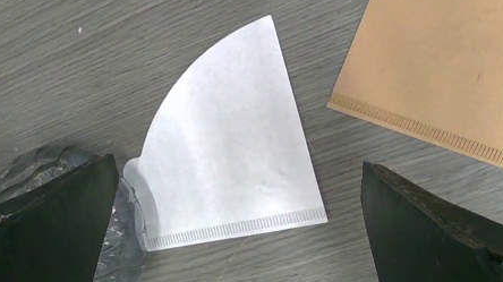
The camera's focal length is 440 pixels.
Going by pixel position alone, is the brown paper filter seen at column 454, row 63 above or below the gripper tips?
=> In the picture, the brown paper filter seen at column 454, row 63 is above the gripper tips.
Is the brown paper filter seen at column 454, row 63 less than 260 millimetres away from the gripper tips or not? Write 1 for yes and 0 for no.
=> 1
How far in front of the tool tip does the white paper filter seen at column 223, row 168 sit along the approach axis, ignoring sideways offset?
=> About 6.1 centimetres, forward only.
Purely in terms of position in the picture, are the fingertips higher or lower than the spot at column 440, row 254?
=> In the picture, the fingertips appear higher than the spot at column 440, row 254.
